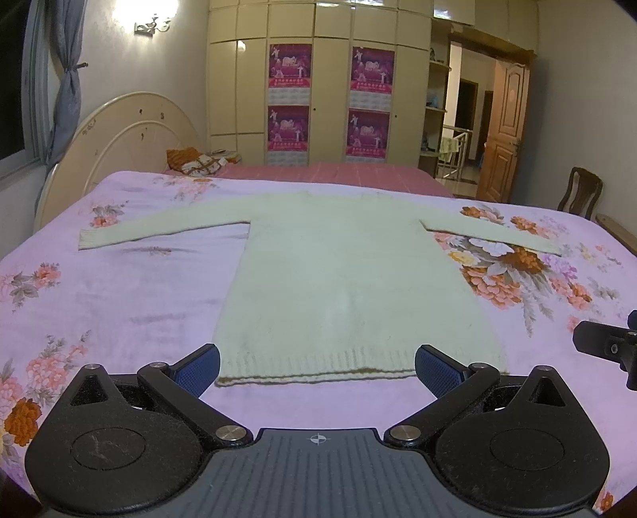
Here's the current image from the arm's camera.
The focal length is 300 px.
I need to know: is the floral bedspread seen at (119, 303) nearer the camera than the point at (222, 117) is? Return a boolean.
True

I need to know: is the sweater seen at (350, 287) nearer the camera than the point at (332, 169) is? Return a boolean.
True

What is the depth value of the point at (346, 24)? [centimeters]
197.7 cm

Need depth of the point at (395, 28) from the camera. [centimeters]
197.8 cm

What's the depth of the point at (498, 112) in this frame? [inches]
106.7 in

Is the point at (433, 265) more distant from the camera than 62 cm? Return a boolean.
False

